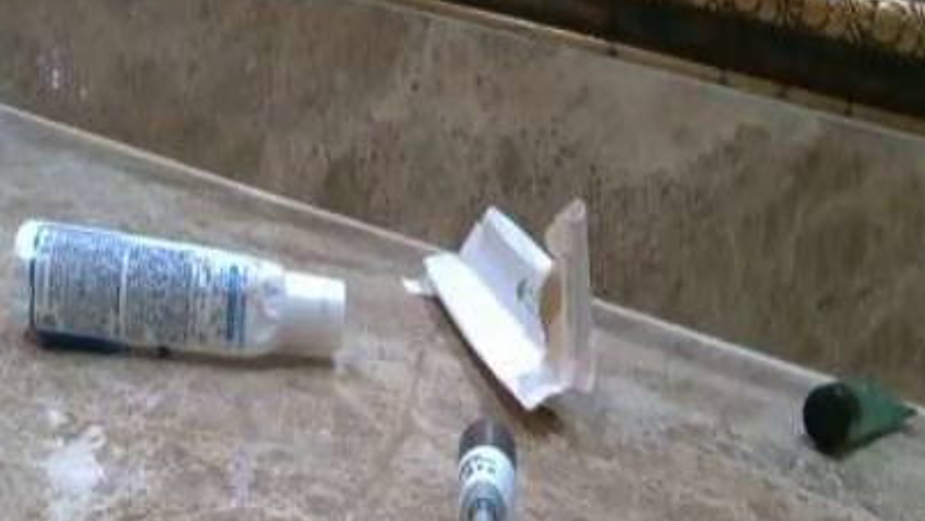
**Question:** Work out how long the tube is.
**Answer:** 138 mm

